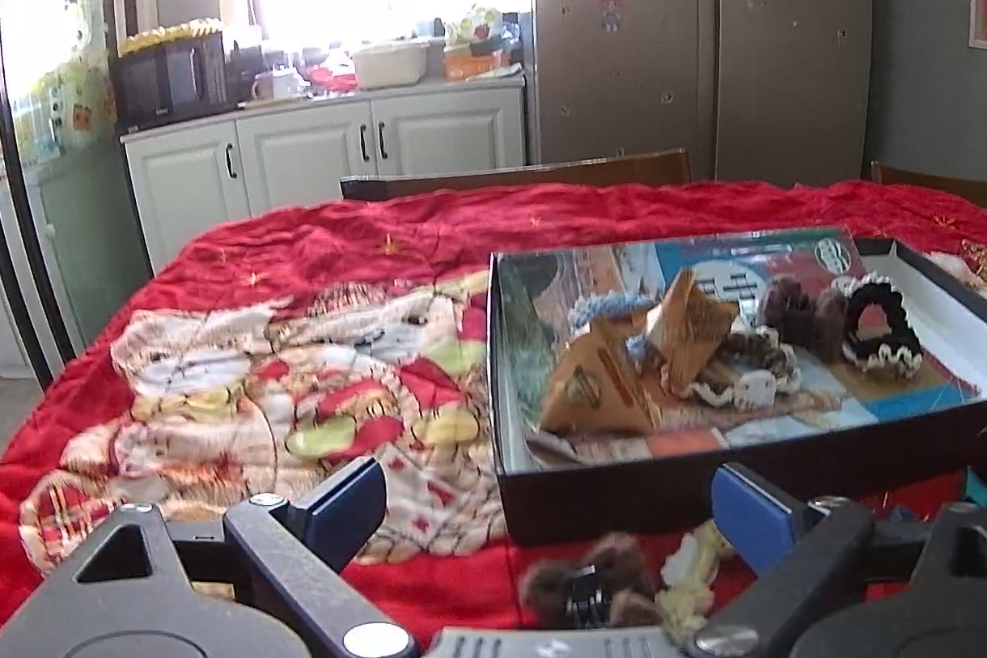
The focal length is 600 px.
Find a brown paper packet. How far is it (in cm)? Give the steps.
Location: (595, 393)
Opposite edges: (598, 431), (600, 318)
Size in pixels = sqrt((600 - 598)**2 + (431 - 318)**2) = 113 px
Real size ~ 5.2 cm
Distance from the camera = focal length * real size / size in pixels = 600 * 5.2 / 113 = 27.6 cm
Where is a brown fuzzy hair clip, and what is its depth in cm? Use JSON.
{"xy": [608, 583], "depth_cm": 17.6}
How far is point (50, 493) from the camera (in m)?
0.224
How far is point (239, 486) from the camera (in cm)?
25.3
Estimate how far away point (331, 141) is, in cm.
166.2
